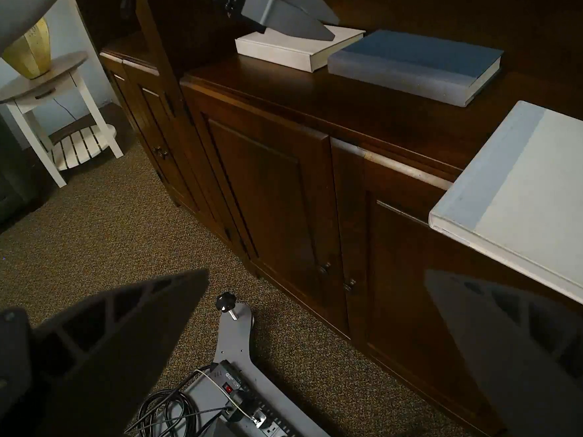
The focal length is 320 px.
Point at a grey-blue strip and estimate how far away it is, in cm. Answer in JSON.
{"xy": [464, 205], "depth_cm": 27.1}
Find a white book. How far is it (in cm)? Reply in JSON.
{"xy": [561, 198], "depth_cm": 26.0}
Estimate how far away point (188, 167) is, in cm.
95.2
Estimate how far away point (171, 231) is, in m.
1.402
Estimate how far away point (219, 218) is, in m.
1.031
